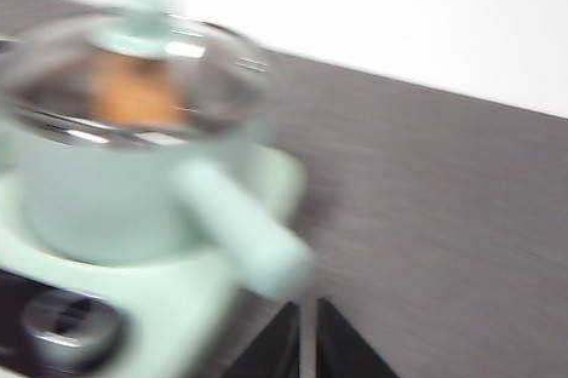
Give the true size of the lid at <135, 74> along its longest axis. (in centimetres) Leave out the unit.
14.7
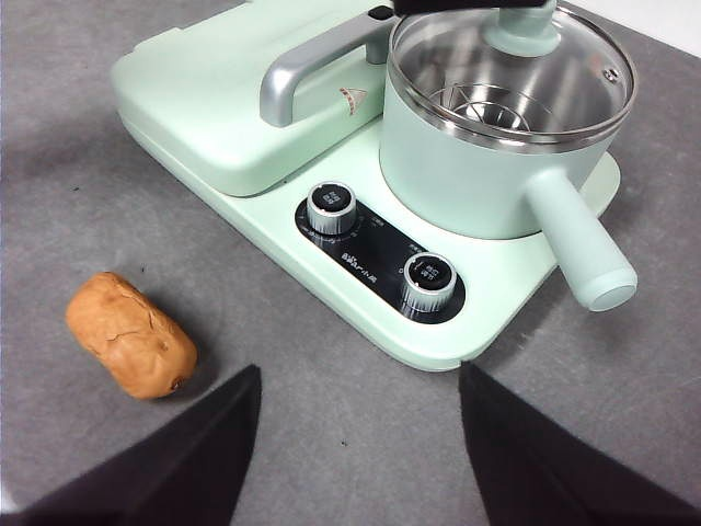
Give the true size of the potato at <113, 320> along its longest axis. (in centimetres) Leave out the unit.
9.0
